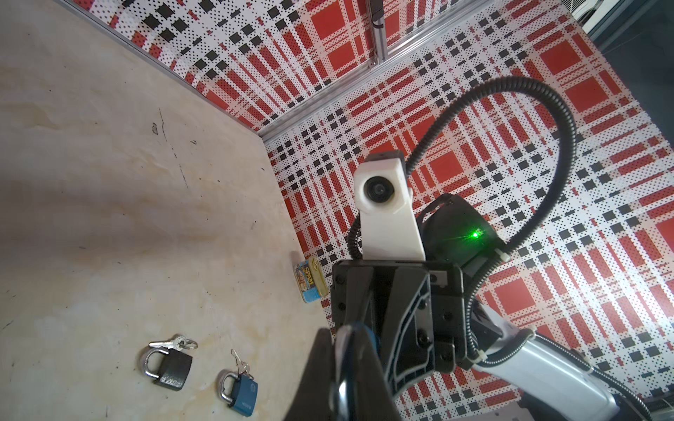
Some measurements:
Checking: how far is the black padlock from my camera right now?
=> 26.2 centimetres
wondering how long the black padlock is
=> 4.9 centimetres
